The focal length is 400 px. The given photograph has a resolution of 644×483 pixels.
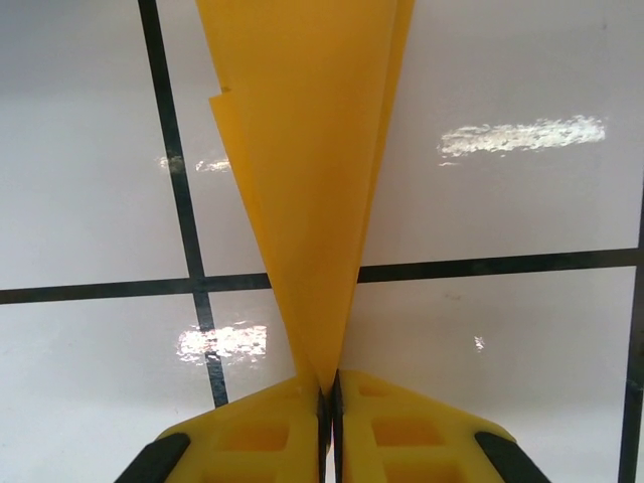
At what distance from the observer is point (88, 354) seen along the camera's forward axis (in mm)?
105

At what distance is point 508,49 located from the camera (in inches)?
3.02

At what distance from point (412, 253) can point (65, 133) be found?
0.084 m

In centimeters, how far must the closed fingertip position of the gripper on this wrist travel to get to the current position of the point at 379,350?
1.5

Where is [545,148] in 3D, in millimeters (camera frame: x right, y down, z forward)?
(46, -20, 80)

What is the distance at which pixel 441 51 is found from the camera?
0.078 metres

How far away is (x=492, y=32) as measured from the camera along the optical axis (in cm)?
7.6

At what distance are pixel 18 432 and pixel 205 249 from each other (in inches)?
3.30

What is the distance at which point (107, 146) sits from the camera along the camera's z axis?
3.56 inches

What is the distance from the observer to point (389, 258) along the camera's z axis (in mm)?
90

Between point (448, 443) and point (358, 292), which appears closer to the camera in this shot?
point (448, 443)

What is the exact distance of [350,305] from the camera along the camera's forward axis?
0.087m

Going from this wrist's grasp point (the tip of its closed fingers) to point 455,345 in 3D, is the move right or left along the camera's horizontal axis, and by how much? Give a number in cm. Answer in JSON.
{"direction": "right", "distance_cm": 2.9}

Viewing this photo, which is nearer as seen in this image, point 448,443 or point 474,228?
point 448,443

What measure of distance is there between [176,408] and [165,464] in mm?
54

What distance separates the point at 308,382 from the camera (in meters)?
0.082

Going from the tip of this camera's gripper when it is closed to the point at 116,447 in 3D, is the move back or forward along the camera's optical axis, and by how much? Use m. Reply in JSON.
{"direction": "forward", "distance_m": 0.019}

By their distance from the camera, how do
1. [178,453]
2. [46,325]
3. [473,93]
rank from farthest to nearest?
1. [46,325]
2. [473,93]
3. [178,453]

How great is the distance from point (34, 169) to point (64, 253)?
0.069 ft

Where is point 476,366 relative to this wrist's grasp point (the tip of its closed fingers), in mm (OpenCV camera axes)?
(35, -6, 1)

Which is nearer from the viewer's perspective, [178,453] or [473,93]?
[178,453]

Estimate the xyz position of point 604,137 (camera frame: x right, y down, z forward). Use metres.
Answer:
(0.056, -0.022, 0.079)

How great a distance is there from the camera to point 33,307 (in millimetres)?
104

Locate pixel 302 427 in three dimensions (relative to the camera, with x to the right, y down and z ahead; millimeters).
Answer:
(-3, 30, 66)

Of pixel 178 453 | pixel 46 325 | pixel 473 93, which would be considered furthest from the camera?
pixel 46 325

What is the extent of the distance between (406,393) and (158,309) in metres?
0.063

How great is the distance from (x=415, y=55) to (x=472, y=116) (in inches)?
0.66
